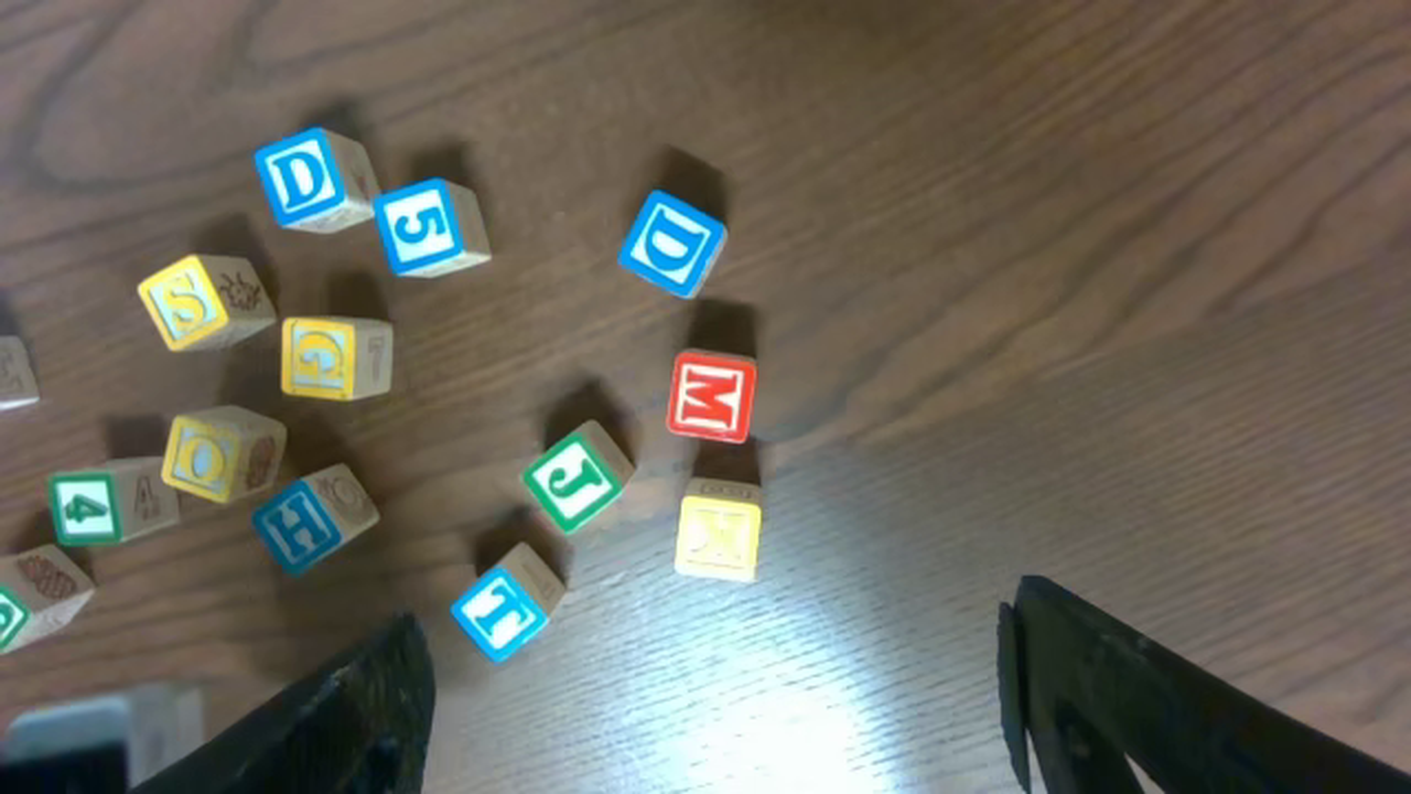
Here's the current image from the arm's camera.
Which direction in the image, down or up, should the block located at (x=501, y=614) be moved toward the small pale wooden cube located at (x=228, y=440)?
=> up
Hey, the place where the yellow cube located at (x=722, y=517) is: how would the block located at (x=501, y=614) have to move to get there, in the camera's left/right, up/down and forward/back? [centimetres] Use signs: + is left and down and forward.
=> -9, -4, -1
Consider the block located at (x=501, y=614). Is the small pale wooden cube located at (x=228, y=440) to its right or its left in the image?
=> left
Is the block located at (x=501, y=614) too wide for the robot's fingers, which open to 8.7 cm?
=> no
